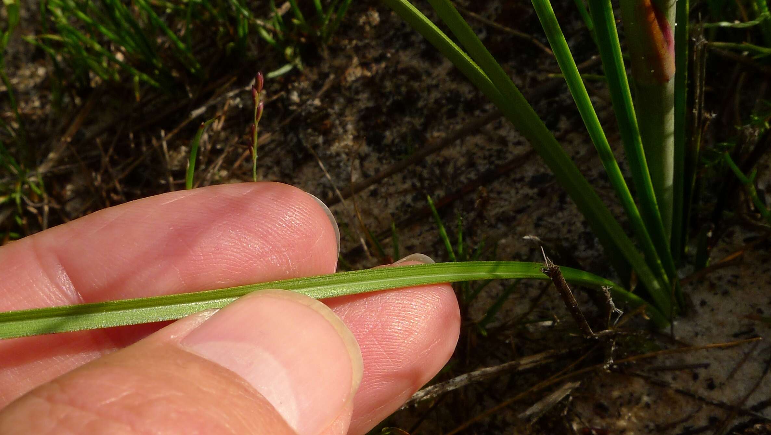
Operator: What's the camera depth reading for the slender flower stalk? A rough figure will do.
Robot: 6 inches
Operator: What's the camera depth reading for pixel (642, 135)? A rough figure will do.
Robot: 6 inches
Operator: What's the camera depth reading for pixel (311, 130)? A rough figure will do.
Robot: 8 inches
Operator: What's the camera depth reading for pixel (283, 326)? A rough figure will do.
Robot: 5 inches
